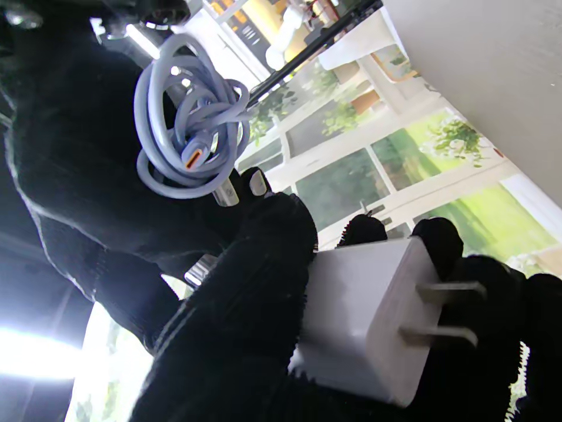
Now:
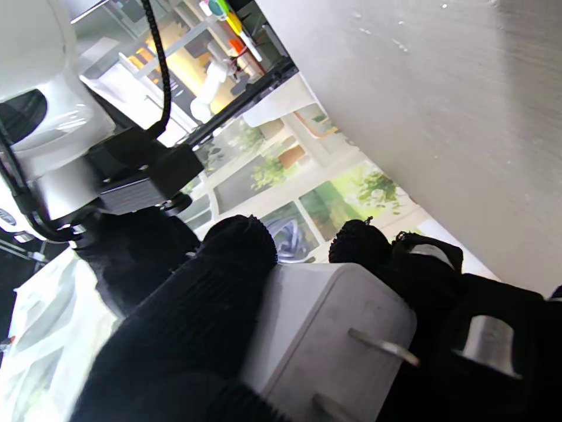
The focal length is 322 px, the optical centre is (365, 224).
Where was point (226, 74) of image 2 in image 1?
[301, 20]
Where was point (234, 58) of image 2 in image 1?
[310, 3]
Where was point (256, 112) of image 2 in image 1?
[331, 53]
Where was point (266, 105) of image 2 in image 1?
[343, 45]
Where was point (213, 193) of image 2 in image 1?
[285, 138]
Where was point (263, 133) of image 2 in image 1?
[338, 76]
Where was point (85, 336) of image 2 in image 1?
hidden
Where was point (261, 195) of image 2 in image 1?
[332, 141]
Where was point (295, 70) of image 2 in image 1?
[377, 6]
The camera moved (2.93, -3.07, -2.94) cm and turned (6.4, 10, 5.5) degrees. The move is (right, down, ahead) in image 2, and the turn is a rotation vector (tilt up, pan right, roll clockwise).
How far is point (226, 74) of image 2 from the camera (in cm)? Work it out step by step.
Same point in image 1: (301, 20)
Lens distortion: small
With the camera's turn undone = (301, 20) rotated by (-6.4, -10, -5.5) degrees = (228, 67)
Parallax in y = 67 − 74 = -7 px, too small to triangulate
Depth by eye ≈ 221.4 cm
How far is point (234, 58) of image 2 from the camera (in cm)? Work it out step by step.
Same point in image 1: (310, 3)
Lens distortion: small
With the camera's turn undone = (310, 3) rotated by (-6.4, -10, -5.5) degrees = (236, 52)
Parallax in y = 52 − 58 = -6 px, too small to triangulate
Depth by eye ≈ 232.8 cm
